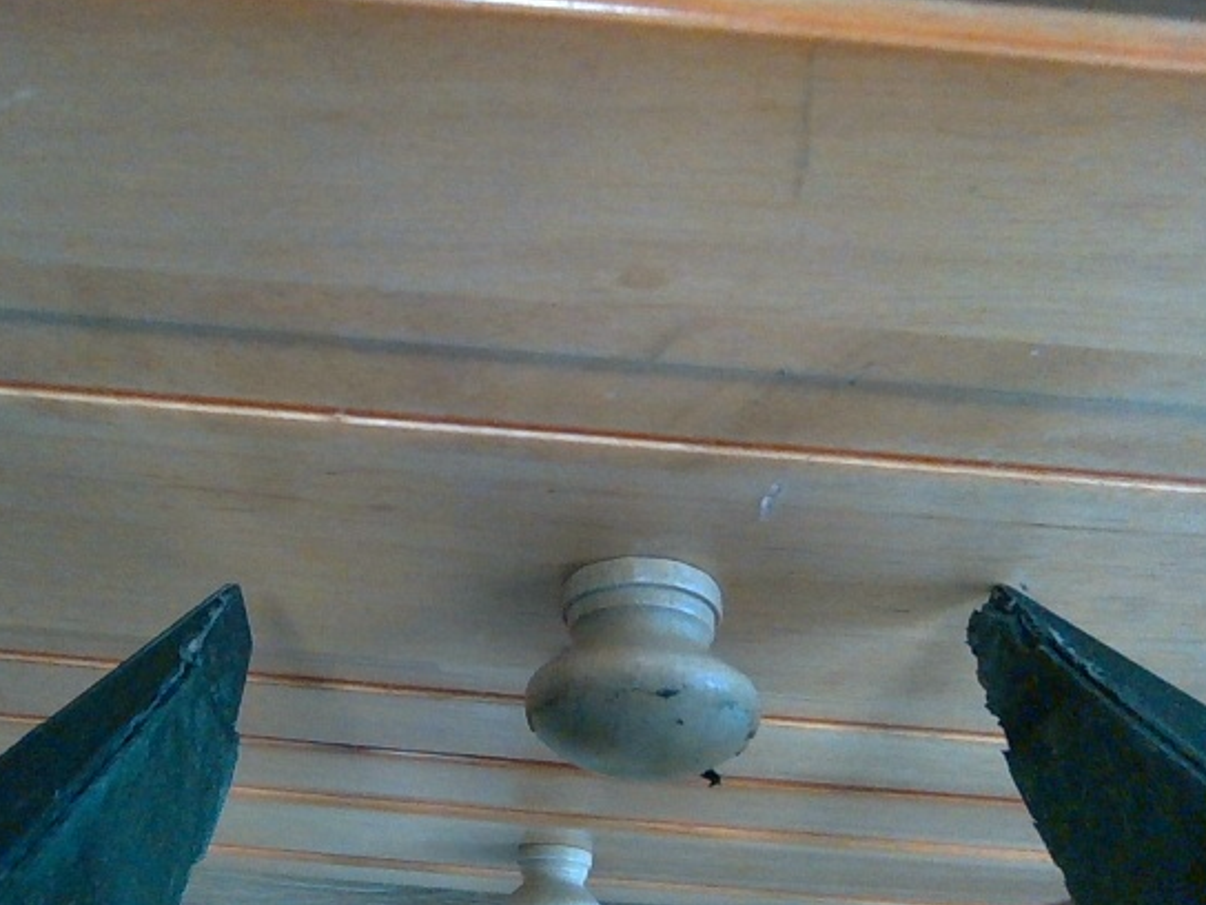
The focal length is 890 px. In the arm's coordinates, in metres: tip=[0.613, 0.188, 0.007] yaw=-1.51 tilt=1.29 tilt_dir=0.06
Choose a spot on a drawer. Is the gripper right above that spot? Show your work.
Drawer: pixel (371, 484)
Where the gripper would land: (596, 605)
Error right in the picture ≈ -0.023 m
Error up in the picture ≈ 0.001 m
Picture right, in the arm's axes = (cos(yaw), sin(yaw)) = (cos(-1.51), sin(-1.51)) = (0.061, -0.998)
Picture up, in the arm's axes = (-sin(yaw), cos(yaw)) = (0.998, 0.061)
Move = error right * picture right + error up * picture up = -0.023 * (0.061, -0.998) + 0.001 * (0.998, 0.061) = (0.000, 0.023) m
Target = tip + move = (0.613, 0.188) + (0.000, 0.023) = (0.613, 0.211) m
Length of the move = sqrt(0.000^2 + 0.023^2) = 0.023 m
Lined up (within 0.02 m)? 0.023 >= 0.02, so no
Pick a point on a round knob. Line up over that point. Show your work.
Round knob: pixel (641, 666)
Where the gripper would land: (596, 605)
Error right in the picture ≈ 0.003 m
Error up in the picture ≈ -0.011 m
Picture right, in the arm's axes = (cos(yaw), sin(yaw)) = (cos(-1.51), sin(-1.51)) = (0.061, -0.998)
Picture up, in the arm's axes = (-sin(yaw), cos(yaw)) = (0.998, 0.061)
Move = error right * picture right + error up * picture up = 0.003 * (0.061, -0.998) + (-0.011) * (0.998, 0.061) = (-0.011, -0.004) m
Target = tip + move = (0.613, 0.188) + (-0.011, -0.004) = (0.602, 0.184) m
Length of the move = sqrt((-0.011)^2 + (-0.004)^2) = 0.012 m
Lined up already (within 0.02 m)? 0.012 < 0.02, so yes
